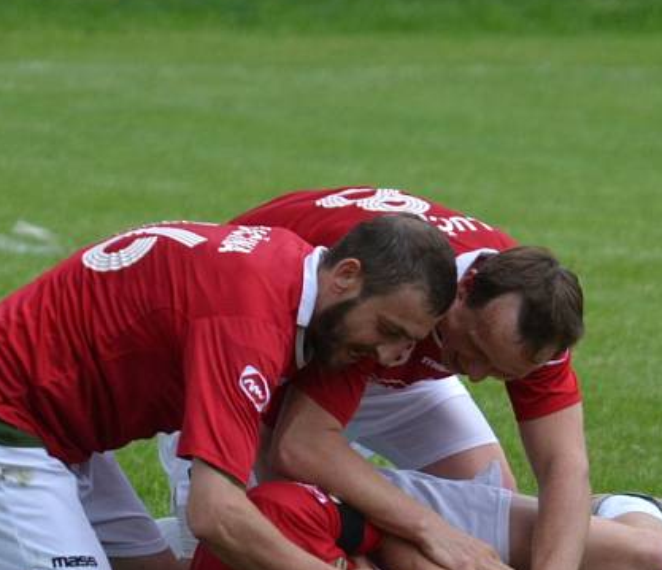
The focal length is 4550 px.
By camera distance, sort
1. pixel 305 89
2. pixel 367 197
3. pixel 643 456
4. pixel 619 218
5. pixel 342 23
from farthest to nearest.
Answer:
1. pixel 342 23
2. pixel 305 89
3. pixel 619 218
4. pixel 643 456
5. pixel 367 197

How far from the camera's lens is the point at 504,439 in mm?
17112

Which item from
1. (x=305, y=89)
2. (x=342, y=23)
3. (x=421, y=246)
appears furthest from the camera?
(x=342, y=23)

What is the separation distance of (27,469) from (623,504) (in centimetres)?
207

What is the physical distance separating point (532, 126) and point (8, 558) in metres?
22.6

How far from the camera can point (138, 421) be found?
11.2 metres

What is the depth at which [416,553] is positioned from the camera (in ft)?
37.1

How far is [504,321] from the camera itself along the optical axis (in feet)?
35.8

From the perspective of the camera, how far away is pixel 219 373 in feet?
33.9

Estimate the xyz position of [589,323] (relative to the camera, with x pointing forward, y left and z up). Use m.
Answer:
(20.88, -1.19, -0.17)

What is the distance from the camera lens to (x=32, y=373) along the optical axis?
11.2 meters

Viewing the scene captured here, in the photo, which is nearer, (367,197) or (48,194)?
(367,197)

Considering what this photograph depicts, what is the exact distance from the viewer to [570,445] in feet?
38.8

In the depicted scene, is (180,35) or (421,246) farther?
(180,35)

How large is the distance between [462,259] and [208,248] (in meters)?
0.91

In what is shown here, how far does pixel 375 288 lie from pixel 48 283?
3.82 feet

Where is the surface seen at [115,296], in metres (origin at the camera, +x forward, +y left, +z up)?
(10.91, 0.52, -0.03)

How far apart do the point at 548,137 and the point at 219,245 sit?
2210 cm

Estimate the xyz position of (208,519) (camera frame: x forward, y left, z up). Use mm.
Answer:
(10346, 278, -534)

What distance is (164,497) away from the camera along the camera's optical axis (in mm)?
15284

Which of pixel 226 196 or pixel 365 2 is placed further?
pixel 365 2

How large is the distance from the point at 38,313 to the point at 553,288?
1285 millimetres

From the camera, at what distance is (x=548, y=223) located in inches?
1019
